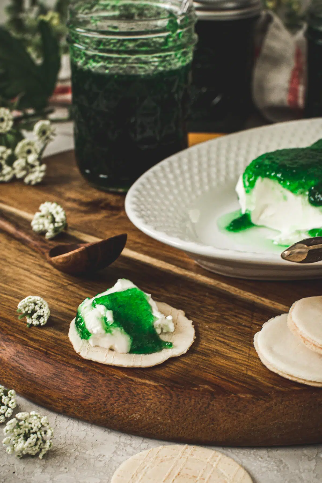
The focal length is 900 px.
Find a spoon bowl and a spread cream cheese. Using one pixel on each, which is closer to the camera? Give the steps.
Spoon bowl: pixel (86, 255), depth ~ 51.0 cm
Spread cream cheese: pixel (117, 333), depth ~ 45.0 cm
Compare the depths: 45.0 < 51.0
Closer to the camera: spread cream cheese
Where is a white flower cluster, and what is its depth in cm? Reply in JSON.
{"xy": [28, 434], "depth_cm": 42.7}
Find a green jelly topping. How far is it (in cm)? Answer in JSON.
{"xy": [129, 321], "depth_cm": 45.8}
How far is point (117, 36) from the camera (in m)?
0.558
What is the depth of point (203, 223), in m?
0.563
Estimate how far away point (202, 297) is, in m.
0.503
